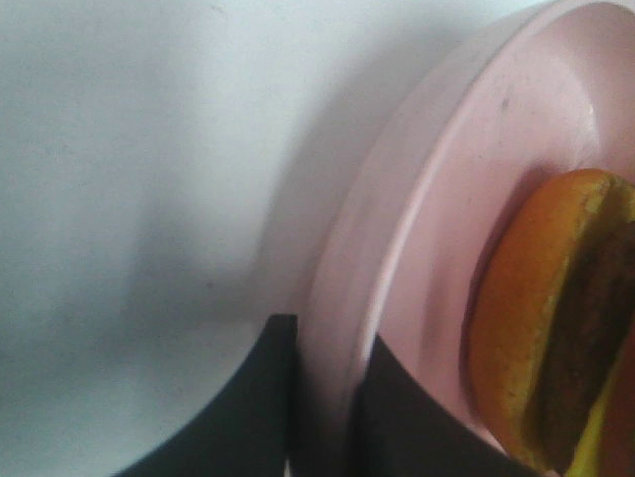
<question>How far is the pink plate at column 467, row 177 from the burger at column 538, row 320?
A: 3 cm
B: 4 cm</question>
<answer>B</answer>
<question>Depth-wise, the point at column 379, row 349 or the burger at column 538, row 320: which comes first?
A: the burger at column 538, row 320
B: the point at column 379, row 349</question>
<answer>B</answer>
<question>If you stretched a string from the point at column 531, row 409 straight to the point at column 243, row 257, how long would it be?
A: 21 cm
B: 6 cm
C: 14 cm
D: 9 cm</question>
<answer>D</answer>
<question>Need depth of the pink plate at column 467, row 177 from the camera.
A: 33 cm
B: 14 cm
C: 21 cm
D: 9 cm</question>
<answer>B</answer>
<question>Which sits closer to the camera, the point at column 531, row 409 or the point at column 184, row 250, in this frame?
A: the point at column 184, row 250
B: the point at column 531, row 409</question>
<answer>A</answer>
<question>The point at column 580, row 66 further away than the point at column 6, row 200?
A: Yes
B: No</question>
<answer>A</answer>
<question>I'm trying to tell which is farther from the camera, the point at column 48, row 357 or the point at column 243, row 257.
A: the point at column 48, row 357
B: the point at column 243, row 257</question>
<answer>B</answer>
